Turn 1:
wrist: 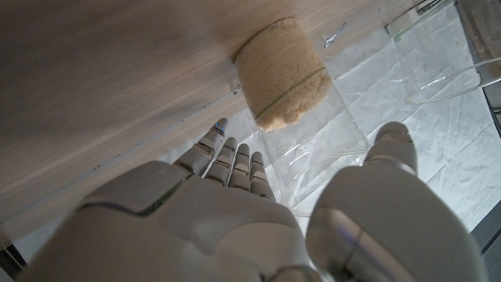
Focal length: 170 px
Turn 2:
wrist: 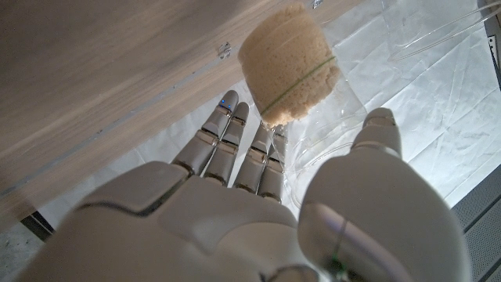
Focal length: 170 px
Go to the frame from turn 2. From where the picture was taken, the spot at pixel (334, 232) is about 46 mm away.
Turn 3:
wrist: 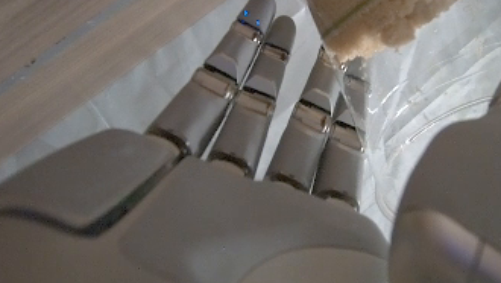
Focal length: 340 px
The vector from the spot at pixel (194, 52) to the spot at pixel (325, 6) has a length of 426 mm.
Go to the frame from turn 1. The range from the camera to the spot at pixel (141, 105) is 121 mm.
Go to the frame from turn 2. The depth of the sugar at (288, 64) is 104 mm.
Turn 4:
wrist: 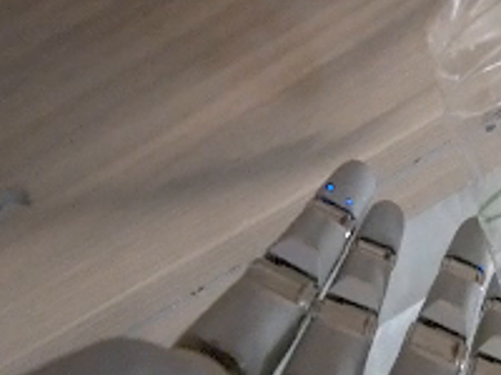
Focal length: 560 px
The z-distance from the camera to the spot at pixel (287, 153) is 192 mm.
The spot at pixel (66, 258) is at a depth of 186 mm.
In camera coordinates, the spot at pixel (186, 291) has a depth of 322 mm.
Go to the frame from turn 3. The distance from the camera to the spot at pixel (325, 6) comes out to 108 mm.
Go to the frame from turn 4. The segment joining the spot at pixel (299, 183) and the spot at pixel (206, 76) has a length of 110 mm.
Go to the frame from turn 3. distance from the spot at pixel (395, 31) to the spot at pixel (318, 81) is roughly 43 mm
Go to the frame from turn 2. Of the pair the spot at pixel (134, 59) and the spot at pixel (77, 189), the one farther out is the spot at pixel (77, 189).
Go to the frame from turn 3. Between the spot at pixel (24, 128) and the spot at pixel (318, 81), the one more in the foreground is the spot at pixel (318, 81).
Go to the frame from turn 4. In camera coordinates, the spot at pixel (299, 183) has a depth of 229 mm.
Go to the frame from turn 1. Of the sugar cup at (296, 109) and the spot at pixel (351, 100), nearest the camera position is the sugar cup at (296, 109).
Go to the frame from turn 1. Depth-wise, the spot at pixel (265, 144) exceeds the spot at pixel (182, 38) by 443 mm.
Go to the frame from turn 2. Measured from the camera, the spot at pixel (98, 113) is 180 mm away.
